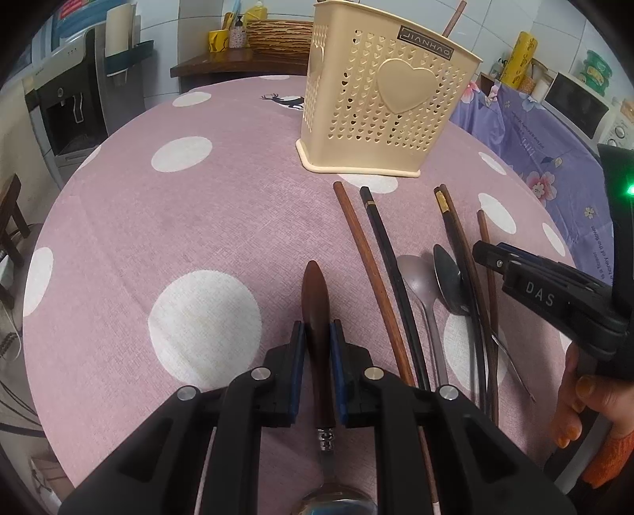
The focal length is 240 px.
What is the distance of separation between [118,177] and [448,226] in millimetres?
328

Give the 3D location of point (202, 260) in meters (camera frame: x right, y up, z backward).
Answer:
(-0.073, 0.003, -0.142)

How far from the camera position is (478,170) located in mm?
305

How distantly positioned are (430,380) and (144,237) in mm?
213

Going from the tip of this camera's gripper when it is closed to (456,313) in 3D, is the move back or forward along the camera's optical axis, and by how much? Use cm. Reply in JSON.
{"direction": "forward", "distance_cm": 2.1}

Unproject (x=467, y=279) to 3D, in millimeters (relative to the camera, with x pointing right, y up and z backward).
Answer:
(116, -10, -163)

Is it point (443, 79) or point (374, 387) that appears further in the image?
point (443, 79)

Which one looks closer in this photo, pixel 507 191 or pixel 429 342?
pixel 429 342

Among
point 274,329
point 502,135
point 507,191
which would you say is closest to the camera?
point 274,329

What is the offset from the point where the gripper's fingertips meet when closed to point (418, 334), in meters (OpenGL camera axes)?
(0.062, -0.007, -0.005)

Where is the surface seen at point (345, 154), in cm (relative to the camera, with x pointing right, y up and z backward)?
(2.5, 10.0, -20.1)

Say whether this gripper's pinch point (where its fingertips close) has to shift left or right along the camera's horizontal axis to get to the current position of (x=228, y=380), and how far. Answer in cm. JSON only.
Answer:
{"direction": "left", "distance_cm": 4.5}

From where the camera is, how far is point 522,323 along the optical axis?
0.157m

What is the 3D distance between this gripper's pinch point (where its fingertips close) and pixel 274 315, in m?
0.025

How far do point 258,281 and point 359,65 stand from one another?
0.539 feet

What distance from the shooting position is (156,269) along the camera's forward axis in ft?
0.434

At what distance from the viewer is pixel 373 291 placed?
0.494 ft

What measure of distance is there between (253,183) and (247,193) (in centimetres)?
1.4

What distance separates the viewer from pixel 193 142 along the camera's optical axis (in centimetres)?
21.5

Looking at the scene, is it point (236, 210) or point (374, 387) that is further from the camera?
point (236, 210)

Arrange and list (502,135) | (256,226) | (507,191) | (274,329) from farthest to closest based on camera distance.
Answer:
1. (502,135)
2. (507,191)
3. (256,226)
4. (274,329)

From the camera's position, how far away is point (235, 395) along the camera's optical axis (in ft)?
0.206

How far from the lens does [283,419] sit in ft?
0.204

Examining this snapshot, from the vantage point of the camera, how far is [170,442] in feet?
0.135

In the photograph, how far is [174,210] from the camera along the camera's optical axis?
16.1 centimetres

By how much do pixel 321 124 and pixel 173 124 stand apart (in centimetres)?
21.7

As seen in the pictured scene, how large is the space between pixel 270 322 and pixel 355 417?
78 mm
